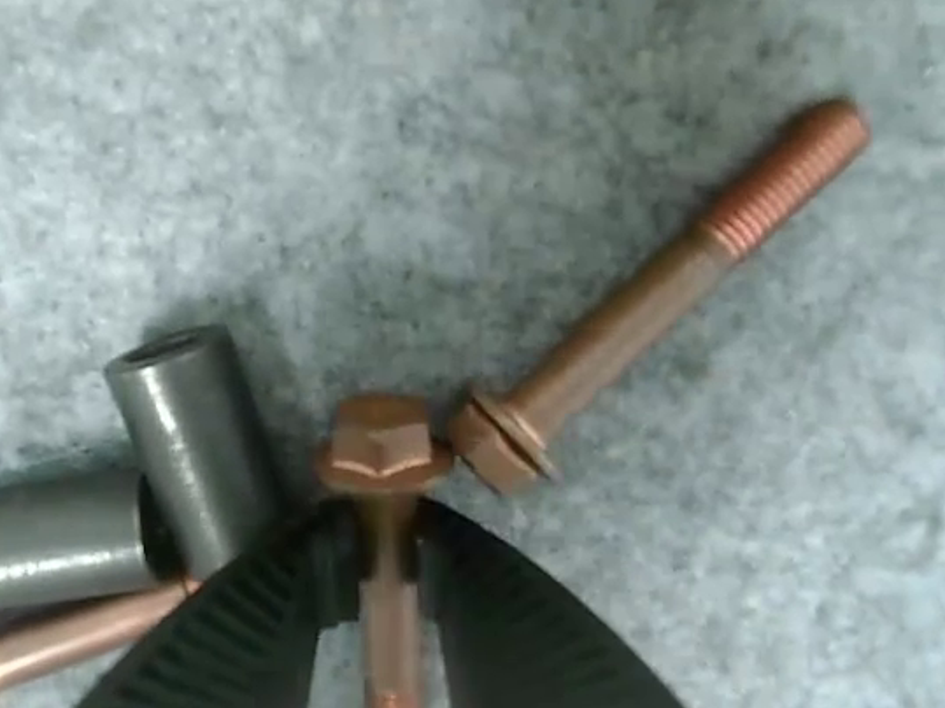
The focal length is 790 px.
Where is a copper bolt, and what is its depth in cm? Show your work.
Location: (500, 433)
Edges: (471, 466), (869, 130)
Size in the image = √((869 − 471)² + (466 − 130)²) = 521 px
True size ≈ 7.5 cm
Depth = focal length × true size ÷ size in the image = 790 × 7.5 ÷ 521 = 11.4 cm
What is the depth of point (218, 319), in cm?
11.9
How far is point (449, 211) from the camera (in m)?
0.12
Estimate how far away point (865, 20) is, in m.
0.12
